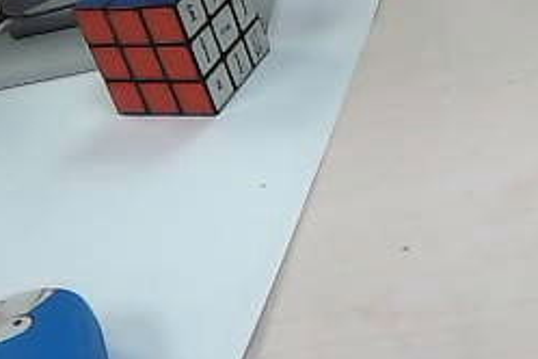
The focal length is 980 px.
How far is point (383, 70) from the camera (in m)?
0.43
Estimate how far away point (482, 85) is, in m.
0.39
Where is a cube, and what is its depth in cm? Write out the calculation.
Pixel: (171, 27)
Edges: (96, 64), (254, 3)
Size in pixels = √((254 − 96)² + (64 − 3)²) = 169 px
Actual size ≈ 7.8 cm
Depth = focal length × actual size ÷ size in pixels = 980 × 7.8 ÷ 169 = 45.2 cm
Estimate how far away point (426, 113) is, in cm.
39.0
